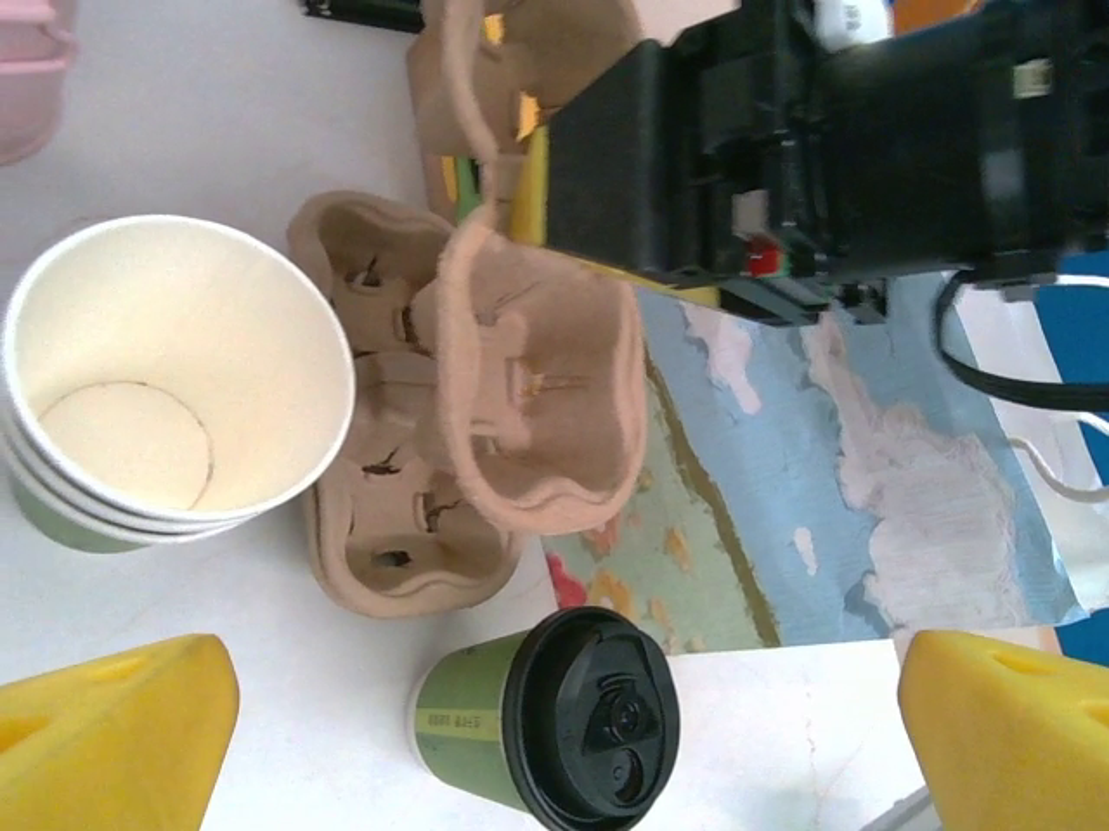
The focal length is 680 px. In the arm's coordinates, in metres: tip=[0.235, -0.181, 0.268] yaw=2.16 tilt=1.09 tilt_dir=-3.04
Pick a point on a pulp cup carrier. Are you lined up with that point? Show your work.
Pulp cup carrier: pixel (541, 371)
Where the gripper would land if lowered vertically: (134, 718)
Gap right in the image ≈ 0.086 m
Gap up in the image ≈ 0.124 m
Image right, in the arm's axes = (cos(yaw), sin(yaw)) = (cos(2.16), sin(2.16)) = (-0.556, 0.831)
Image up, in the arm's axes = (-sin(yaw), cos(yaw)) = (-0.831, -0.556)
Move = gap right × image right + gap up × image up = 0.086 × (-0.556, 0.831) + 0.124 × (-0.831, -0.556) = (-0.151, 0.003) m
New position = tip + move = (0.235, -0.181) + (-0.151, 0.003) = (0.084, -0.178) m
Distance to move = √((-0.151)² + 0.003²) = 0.151 m
Lined up (within 0.02 m)? 0.151 ≥ 0.02, so no
